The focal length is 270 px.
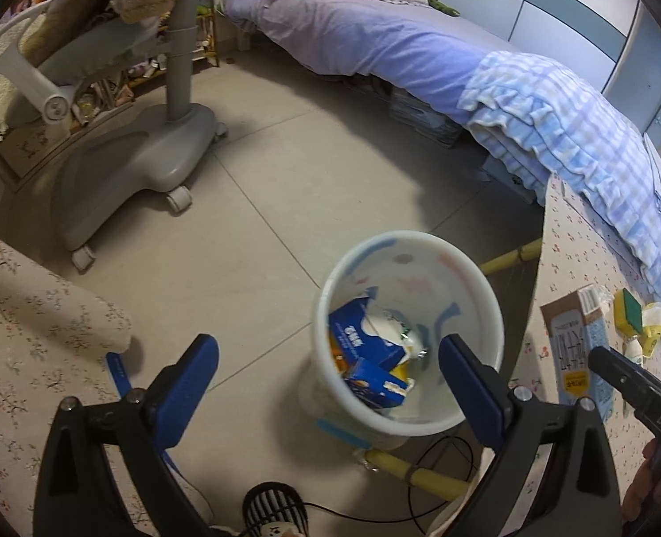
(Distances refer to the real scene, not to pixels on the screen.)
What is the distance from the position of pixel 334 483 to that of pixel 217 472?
214 millimetres

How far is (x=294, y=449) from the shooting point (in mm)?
403

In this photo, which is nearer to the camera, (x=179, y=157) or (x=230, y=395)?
(x=230, y=395)

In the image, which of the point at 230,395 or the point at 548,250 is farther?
the point at 230,395

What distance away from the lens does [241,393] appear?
439 millimetres

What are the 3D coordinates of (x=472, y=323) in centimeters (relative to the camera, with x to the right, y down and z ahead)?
(15.3, 6.0, 26.1)

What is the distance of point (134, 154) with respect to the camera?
21.02 inches

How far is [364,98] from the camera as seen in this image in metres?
0.923

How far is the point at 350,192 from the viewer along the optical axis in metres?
0.679

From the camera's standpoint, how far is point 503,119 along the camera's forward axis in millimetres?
374

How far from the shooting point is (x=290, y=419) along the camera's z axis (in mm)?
429

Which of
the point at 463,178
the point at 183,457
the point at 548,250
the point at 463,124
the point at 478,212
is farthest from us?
the point at 463,178

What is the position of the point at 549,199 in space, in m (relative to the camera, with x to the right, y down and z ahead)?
(0.349, -0.107, 0.320)

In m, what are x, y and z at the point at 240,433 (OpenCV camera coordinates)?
(-0.160, 0.296, 0.404)

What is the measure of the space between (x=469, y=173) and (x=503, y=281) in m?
0.392

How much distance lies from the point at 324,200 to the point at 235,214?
221 mm

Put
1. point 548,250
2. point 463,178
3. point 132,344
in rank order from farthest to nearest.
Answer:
1. point 463,178
2. point 132,344
3. point 548,250

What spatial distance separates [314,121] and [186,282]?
64.6 cm

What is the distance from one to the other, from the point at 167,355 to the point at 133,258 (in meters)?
0.261

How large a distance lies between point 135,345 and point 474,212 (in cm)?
92.2

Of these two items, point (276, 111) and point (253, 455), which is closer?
point (253, 455)

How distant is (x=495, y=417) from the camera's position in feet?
0.203

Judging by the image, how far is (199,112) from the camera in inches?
24.63
